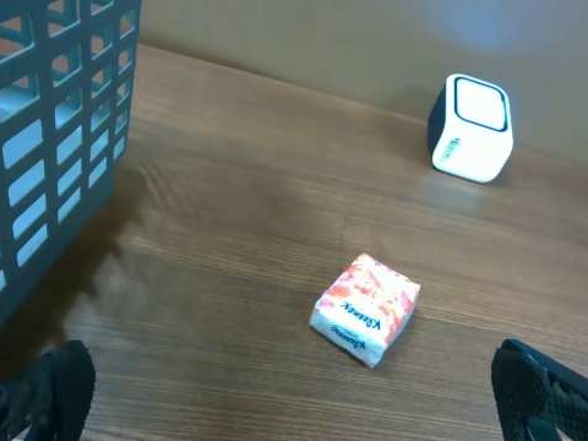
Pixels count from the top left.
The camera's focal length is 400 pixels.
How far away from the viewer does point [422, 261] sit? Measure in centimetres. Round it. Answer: The camera is 36 cm from point [422, 261].
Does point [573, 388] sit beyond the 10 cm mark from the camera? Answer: No
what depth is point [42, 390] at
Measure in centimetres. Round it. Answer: Approximately 8 cm.
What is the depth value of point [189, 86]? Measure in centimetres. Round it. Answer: About 50 cm.
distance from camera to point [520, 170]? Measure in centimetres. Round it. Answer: The depth is 56 cm.
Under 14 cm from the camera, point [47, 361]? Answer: Yes
